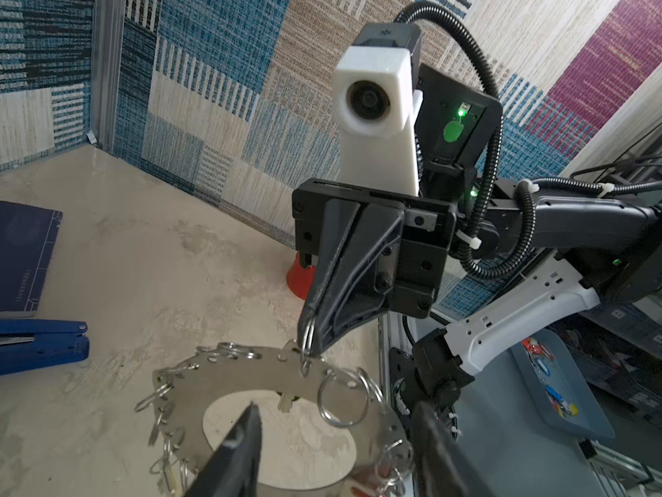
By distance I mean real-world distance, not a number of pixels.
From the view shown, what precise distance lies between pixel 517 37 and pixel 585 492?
802mm

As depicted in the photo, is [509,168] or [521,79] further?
[509,168]

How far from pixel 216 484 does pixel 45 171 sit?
710 millimetres

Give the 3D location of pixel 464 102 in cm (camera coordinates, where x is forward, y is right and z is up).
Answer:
(21.1, 9.4, 9.6)

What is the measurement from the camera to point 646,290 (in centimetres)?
35.7

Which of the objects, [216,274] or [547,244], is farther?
[216,274]

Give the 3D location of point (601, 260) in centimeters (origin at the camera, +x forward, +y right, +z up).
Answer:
(36.9, 32.9, -1.3)

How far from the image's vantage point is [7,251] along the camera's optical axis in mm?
414

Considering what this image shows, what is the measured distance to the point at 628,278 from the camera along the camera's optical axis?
347 millimetres

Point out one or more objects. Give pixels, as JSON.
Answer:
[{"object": "split ring", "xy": [304, 351]}]

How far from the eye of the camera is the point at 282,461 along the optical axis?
399 mm

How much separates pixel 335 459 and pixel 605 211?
0.434m

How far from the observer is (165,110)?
664 millimetres

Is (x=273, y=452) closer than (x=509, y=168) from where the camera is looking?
Yes

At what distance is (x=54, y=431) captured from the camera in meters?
0.322

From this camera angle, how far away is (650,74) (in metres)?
0.519

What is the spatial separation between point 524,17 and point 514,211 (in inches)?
16.58

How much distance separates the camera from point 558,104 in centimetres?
55.8
